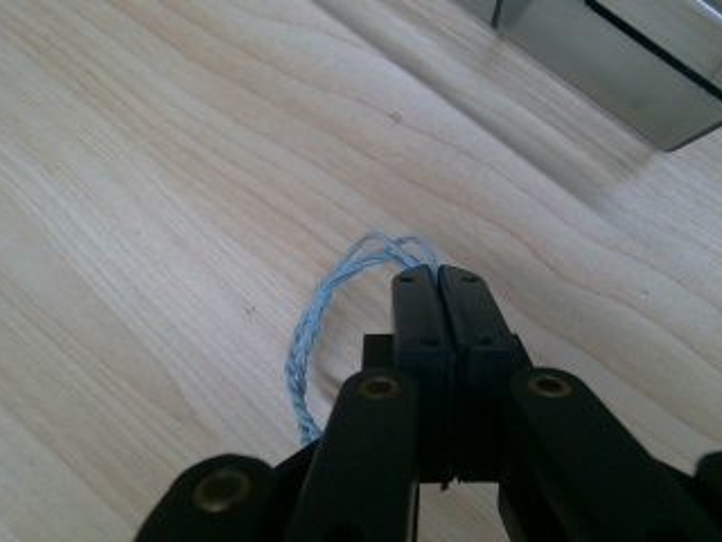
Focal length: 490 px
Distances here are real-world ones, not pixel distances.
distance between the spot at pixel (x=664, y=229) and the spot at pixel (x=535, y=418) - 10.8 centimetres
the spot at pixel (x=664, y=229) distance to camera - 14.0 centimetres
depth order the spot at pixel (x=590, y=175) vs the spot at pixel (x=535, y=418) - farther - The spot at pixel (x=590, y=175)
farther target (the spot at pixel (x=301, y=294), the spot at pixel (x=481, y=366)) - The spot at pixel (x=301, y=294)
